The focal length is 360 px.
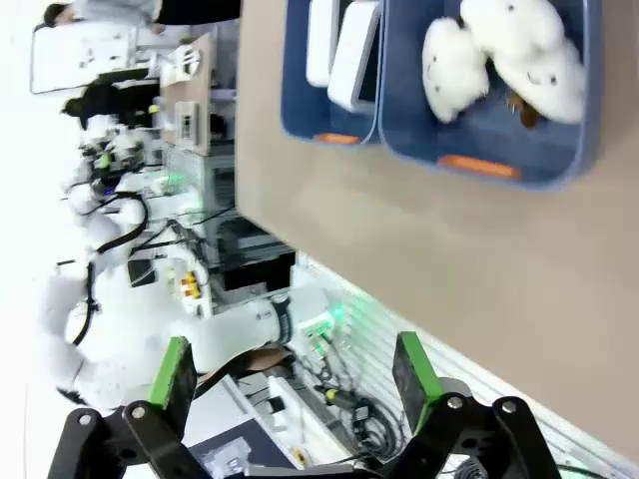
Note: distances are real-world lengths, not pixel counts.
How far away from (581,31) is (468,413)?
0.332 meters

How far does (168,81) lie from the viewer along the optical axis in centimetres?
200.0

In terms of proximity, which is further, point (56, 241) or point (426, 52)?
point (56, 241)

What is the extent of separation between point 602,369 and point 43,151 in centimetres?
493.9

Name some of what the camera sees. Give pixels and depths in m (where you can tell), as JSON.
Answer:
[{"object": "basket", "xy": [329, 135]}, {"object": "clocks", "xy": [358, 55], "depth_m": 0.359}]

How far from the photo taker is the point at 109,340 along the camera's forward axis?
11.463 feet

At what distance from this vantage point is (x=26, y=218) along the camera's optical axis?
3317mm

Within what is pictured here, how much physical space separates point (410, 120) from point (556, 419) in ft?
1.600

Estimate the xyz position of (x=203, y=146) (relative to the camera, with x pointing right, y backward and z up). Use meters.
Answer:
(-0.560, -1.631, 0.482)

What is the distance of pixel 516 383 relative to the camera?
35.1 cm

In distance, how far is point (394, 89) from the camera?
1.086ft

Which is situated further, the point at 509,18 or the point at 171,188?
the point at 171,188

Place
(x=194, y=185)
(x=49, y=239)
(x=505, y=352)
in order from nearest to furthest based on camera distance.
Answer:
(x=505, y=352) → (x=194, y=185) → (x=49, y=239)

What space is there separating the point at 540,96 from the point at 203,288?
1761mm

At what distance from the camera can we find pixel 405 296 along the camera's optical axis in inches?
19.12

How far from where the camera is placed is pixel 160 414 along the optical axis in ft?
0.320

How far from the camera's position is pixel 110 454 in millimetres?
85

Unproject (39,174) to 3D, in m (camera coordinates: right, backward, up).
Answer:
(-3.380, -3.372, 0.875)
